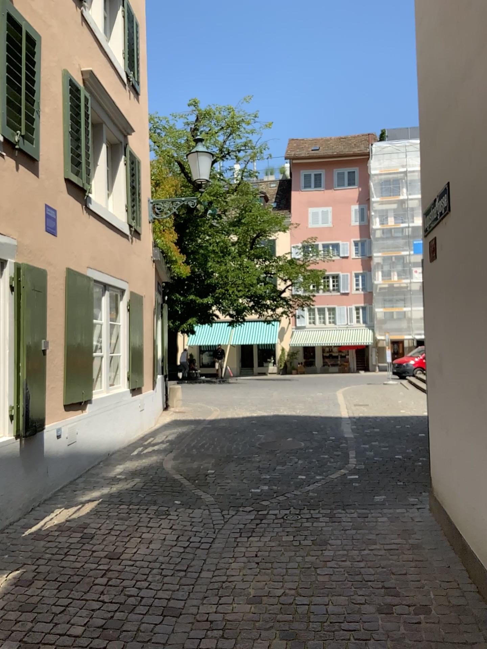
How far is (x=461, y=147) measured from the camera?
3379 millimetres

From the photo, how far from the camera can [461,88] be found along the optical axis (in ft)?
10.8

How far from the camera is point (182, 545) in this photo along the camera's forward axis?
4098 millimetres

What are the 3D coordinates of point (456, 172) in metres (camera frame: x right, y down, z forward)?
(1.36, -0.96, 3.49)

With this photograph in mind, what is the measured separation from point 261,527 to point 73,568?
1.47m

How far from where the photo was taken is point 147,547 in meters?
4.05

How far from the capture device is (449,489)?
3801mm

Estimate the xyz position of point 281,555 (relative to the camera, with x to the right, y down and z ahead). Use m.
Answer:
(0.26, 1.65, 3.86)

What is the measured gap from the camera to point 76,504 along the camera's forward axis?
4934 mm

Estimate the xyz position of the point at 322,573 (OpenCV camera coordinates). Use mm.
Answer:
(505, 1631, 3543)

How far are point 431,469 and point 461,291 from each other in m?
1.39

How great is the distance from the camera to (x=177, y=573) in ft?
12.0

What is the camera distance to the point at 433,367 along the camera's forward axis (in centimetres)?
403

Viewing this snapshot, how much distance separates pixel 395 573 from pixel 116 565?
1873mm

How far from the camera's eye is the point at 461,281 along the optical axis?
3688mm
